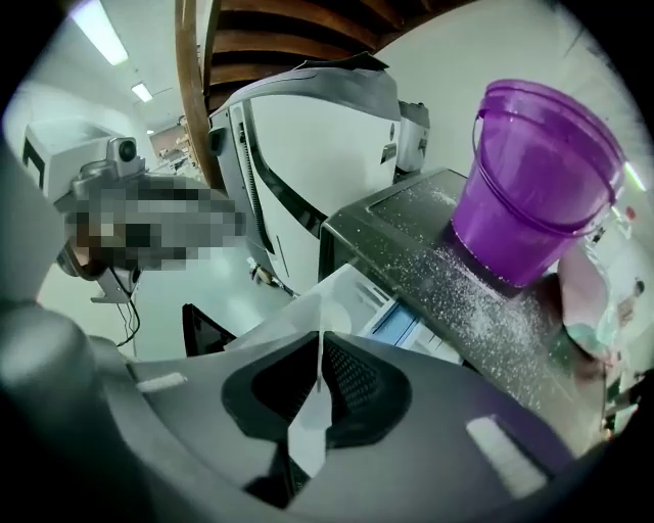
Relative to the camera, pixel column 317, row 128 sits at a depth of 263mm.
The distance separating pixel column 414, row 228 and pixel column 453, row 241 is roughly 48mm.
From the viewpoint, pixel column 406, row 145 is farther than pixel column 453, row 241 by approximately 555mm.
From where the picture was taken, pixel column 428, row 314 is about 90mm away.
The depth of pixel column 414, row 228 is 150mm.
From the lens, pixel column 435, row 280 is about 107mm away.
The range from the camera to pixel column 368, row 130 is 278mm.
